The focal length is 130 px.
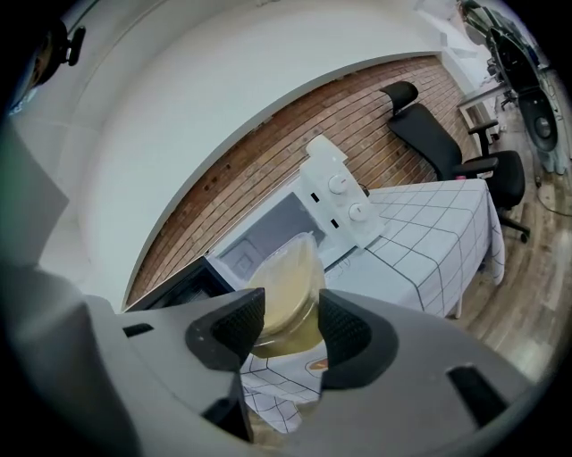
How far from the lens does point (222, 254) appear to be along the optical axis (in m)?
0.369

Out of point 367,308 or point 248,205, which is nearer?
point 367,308

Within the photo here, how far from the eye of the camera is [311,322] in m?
0.112

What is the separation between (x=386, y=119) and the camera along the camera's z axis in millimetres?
647

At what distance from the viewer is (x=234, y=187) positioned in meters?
0.768

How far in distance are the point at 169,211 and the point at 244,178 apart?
561 mm

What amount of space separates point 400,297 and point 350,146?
826 millimetres

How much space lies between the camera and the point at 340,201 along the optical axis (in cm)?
27.7

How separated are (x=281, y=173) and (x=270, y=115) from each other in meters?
0.357

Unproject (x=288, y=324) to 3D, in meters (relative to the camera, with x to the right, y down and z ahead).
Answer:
(0.000, 0.092, 0.110)

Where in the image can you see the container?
(288, 295)

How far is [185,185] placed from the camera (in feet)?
2.149

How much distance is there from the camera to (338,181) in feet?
0.844

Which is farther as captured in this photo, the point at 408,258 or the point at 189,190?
the point at 189,190

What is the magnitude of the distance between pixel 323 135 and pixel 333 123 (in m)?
0.107

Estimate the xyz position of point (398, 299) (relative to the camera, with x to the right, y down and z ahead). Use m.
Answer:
(0.167, 0.112, 0.156)

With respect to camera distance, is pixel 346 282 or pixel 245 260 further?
pixel 245 260

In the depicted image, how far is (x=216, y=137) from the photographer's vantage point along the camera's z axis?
1.921 feet
